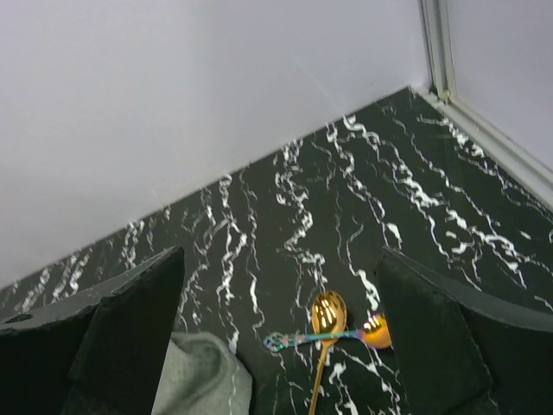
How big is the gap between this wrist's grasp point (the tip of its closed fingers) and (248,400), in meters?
0.279

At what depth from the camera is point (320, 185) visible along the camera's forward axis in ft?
1.736

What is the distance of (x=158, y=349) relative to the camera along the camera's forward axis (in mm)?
120

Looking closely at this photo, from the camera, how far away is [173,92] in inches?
21.30

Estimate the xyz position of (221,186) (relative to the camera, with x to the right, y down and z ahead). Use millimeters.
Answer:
(-111, -48, 647)

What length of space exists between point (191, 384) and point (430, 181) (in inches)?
15.00

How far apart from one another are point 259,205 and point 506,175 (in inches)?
13.65

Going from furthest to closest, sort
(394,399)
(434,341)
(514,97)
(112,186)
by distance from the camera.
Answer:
(112,186) > (514,97) > (394,399) > (434,341)

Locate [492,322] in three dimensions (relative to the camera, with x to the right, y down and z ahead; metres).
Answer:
(0.044, 0.023, 0.069)

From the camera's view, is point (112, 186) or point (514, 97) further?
point (112, 186)

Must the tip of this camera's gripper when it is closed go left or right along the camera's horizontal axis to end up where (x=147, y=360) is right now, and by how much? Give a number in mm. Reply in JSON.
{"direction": "left", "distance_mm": 41}

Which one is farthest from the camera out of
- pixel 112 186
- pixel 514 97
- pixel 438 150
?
pixel 112 186

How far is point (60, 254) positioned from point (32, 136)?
29.7cm

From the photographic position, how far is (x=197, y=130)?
1.947ft

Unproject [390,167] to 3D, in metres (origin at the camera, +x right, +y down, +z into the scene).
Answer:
(0.161, -0.064, 0.489)

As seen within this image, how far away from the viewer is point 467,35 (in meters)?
0.458

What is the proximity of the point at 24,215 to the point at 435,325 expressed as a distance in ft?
2.540

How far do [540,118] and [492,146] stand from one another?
0.060 metres

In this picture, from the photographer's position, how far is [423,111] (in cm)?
53.4

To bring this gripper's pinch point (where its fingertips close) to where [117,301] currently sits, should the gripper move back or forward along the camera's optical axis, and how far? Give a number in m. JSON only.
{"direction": "back", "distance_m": 0.060}

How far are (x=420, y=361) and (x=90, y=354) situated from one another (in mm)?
90

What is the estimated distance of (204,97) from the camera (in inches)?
21.82

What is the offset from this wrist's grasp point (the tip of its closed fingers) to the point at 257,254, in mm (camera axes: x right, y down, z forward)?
(-30, 44, 344)

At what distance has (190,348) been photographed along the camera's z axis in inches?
15.90

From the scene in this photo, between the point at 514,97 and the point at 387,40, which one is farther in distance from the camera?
the point at 387,40

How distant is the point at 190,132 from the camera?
594 mm
